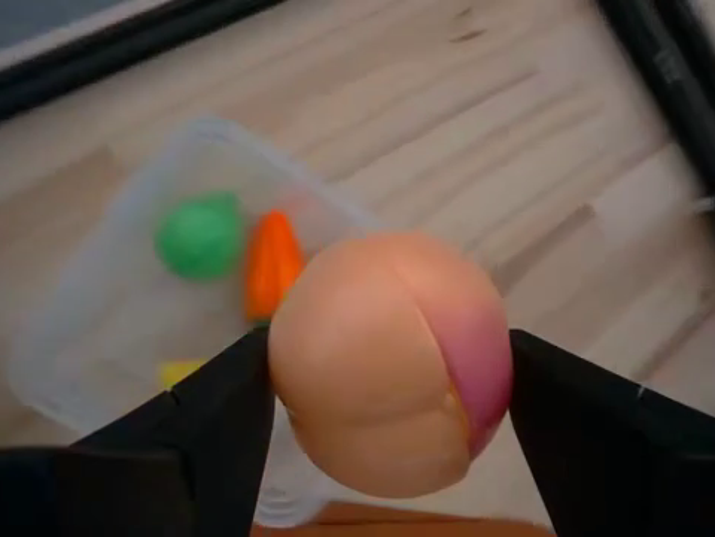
**Next: the peach-coloured toy fruit at (391, 385) or the tupperware at (90, 328), which is closer to the camera? Tell me briefly.**
Going with the peach-coloured toy fruit.

**How much distance separates the camera from point (611, 182)? Tell me briefly.**
Looks like 42.1 centimeters.

**Answer this for the image: point (143, 172) closer to the camera than point (371, 132)?**
yes

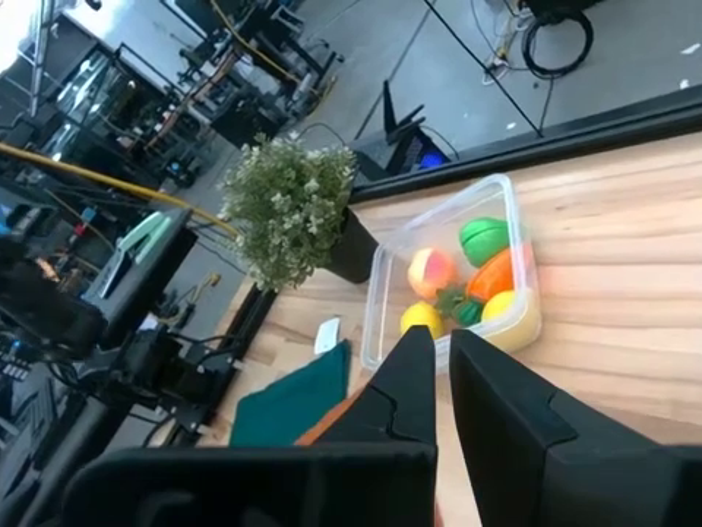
**Next: point (367, 319) or point (470, 384), which is closer to the camera? Tell me briefly.**
Going with point (470, 384).

**How much distance separates the camera from point (221, 54)? Tell me briefly.**
Looks like 435.6 centimeters.

**Answer this for the image: point (629, 46) closer to the camera than point (319, 41)?**
yes

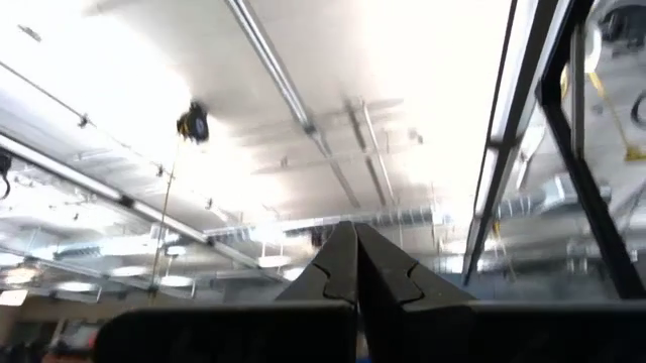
**Next: point (392, 48) or the ceiling at (390, 89), which is closer to the camera? Tell me briefly.**
Going with point (392, 48).

**How much distance separates the camera from point (120, 217)? Tell me briefly.**
Looks like 475.5 centimeters.

**Answer this for the image: point (432, 171) closer to the camera than point (79, 96)?**
no

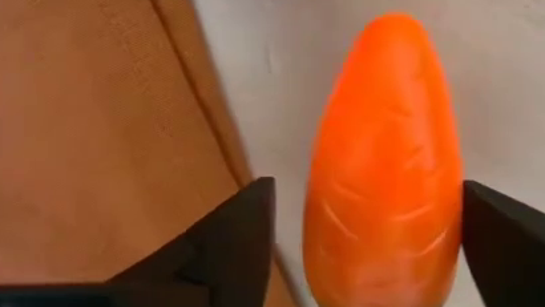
**Next: point (75, 178) or the orange toy carrot at (382, 169), which is closer to the camera? Tell me briefly.**
Going with the orange toy carrot at (382, 169).

**How much distance separates the camera from point (384, 188)? Tell me briefly.**
Looks like 8.8 centimeters.

**Answer this for the image: point (197, 73) closer to the camera than point (259, 217)?**
no

